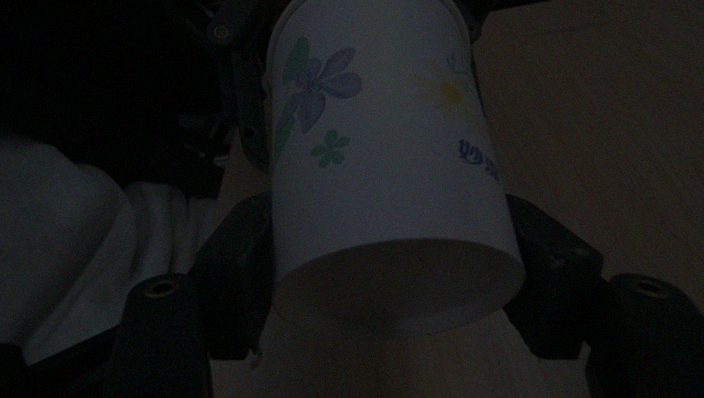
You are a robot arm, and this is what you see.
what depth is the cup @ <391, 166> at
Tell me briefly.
Approximately 7 centimetres.

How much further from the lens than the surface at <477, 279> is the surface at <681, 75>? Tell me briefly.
It's 23 centimetres farther away.

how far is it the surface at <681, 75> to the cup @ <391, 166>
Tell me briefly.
Just about 37 centimetres.

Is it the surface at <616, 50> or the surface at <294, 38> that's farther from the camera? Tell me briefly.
The surface at <616, 50> lies farther out.

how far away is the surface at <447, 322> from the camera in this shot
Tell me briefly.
Somewhere near 9 centimetres.

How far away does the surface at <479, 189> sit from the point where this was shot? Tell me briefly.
It's about 7 centimetres away.

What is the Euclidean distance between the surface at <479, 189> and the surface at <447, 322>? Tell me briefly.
Approximately 4 centimetres.

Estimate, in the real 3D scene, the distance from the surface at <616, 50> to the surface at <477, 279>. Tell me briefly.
Close to 38 centimetres.

